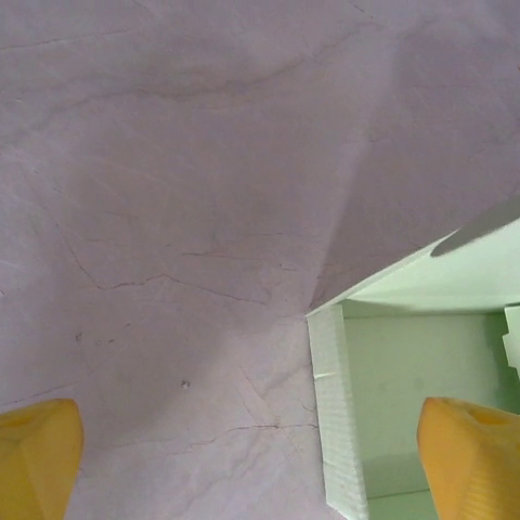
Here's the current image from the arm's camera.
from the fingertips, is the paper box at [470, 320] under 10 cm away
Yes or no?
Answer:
no
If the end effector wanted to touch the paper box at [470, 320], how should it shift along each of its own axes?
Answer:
right by 14.5 cm, down by 8.2 cm, forward by 16.2 cm
